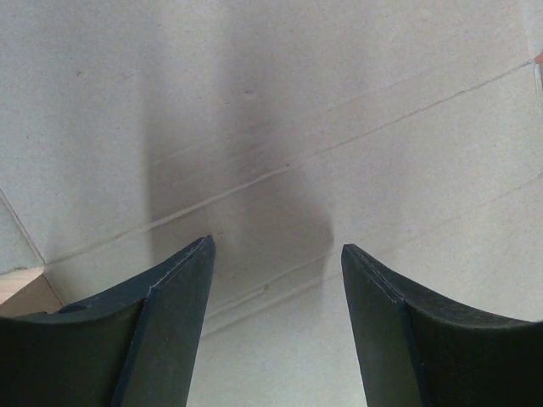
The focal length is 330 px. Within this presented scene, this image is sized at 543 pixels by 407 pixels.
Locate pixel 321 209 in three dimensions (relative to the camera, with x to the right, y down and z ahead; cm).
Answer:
(2.1, 0.1, 15.7)

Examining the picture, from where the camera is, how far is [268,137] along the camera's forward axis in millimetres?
146

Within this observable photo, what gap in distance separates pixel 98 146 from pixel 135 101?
0.024m

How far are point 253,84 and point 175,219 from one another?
0.221ft

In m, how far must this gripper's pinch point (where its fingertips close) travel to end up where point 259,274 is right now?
0.017

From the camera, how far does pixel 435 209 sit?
0.553ft

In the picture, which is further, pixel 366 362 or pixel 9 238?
pixel 9 238

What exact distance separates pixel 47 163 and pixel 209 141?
0.065 m

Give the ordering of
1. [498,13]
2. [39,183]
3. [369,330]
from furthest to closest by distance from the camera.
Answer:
1. [498,13]
2. [39,183]
3. [369,330]

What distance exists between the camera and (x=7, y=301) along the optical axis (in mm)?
120

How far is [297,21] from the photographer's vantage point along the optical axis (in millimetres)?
140

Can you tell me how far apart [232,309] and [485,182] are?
0.144 metres

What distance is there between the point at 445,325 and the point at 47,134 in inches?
5.87

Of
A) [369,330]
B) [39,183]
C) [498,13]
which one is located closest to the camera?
[369,330]

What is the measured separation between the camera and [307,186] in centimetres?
15.3

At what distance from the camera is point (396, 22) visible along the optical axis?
0.148 metres

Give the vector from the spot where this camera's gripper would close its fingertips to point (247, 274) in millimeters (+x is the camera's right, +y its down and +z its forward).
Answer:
(-13, 13, 6)

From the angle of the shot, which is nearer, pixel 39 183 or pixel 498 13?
pixel 39 183

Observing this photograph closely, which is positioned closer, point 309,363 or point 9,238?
point 9,238

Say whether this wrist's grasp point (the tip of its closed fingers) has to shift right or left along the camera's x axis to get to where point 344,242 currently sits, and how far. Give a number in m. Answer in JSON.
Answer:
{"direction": "right", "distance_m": 0.034}

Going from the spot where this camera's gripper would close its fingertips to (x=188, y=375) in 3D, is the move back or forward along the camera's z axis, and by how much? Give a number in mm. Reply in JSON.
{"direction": "back", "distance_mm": 33}

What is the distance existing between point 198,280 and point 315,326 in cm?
7.1

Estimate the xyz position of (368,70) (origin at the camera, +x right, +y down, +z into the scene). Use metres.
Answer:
(0.042, -0.062, 0.150)

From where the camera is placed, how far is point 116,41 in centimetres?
12.9

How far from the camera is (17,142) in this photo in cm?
12.8

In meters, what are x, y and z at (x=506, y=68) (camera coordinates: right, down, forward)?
(0.114, -0.069, 0.163)

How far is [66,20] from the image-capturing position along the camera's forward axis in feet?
0.408
